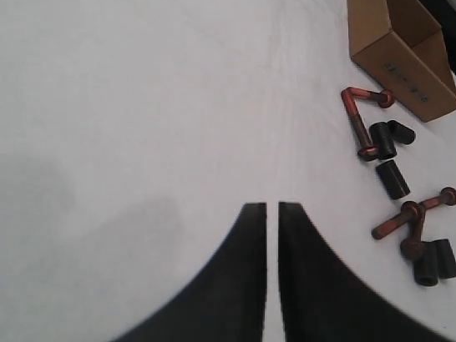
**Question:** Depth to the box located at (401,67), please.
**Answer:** 46.1 centimeters

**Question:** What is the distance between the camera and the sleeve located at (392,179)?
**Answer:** 38.3 centimeters

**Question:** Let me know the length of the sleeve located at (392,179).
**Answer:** 3.5 centimeters

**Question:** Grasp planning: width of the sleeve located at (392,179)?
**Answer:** 1.9 centimeters

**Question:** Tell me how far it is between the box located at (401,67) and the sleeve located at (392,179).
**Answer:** 14.3 centimeters

